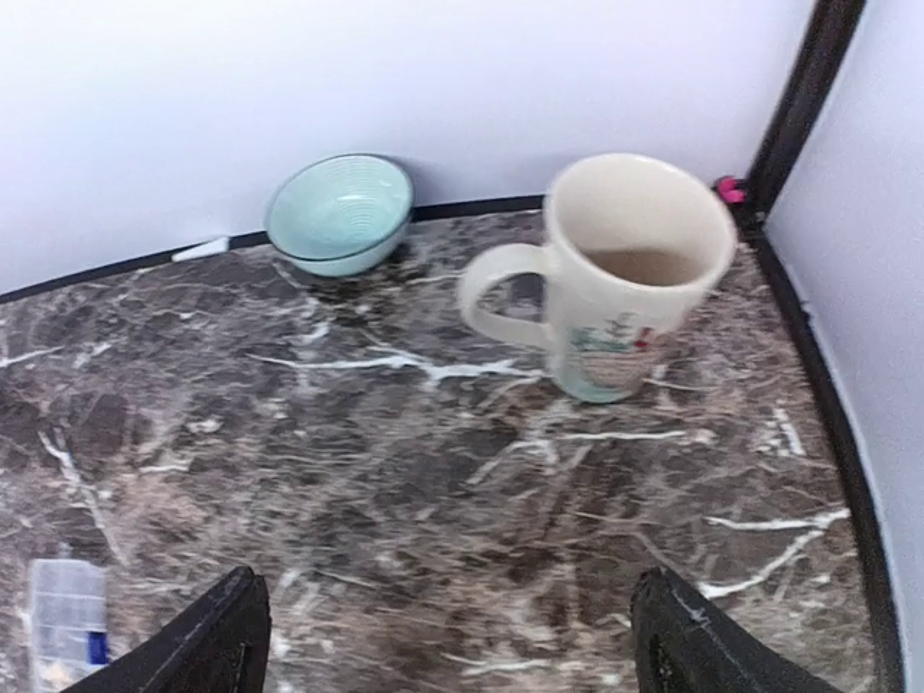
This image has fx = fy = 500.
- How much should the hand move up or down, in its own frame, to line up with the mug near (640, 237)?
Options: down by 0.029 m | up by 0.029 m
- up by 0.029 m
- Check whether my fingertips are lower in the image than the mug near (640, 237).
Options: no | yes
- yes
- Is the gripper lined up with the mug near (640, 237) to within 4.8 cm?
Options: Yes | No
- No
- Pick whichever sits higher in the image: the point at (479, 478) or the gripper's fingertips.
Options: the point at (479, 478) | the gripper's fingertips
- the point at (479, 478)
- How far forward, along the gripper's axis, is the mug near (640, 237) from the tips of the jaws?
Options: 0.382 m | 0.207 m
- 0.207 m
